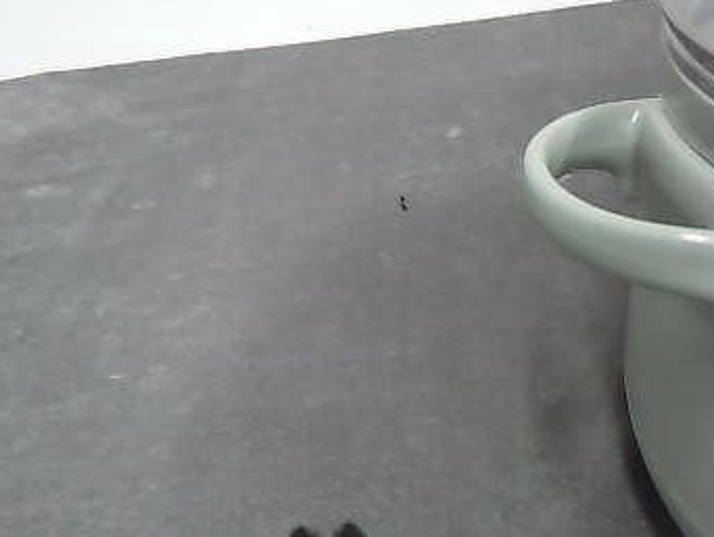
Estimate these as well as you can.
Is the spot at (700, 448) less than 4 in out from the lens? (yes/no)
no
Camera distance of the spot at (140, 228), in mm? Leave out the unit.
499
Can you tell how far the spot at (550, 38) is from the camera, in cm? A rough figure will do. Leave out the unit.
68
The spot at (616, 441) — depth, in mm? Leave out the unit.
311
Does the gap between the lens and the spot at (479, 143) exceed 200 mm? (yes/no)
yes
